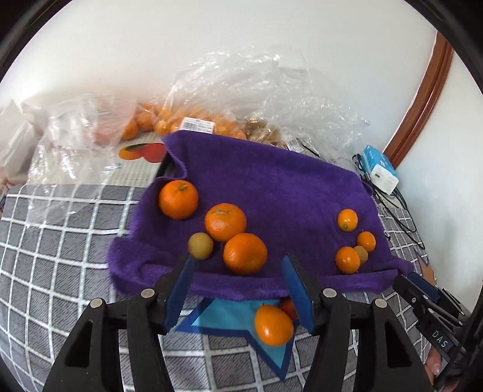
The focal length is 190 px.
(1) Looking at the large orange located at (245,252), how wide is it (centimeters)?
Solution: 3.8 cm
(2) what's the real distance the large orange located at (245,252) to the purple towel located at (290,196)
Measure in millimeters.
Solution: 136 mm
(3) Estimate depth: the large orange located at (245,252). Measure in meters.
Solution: 0.156 m
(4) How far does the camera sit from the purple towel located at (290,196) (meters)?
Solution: 0.260 m
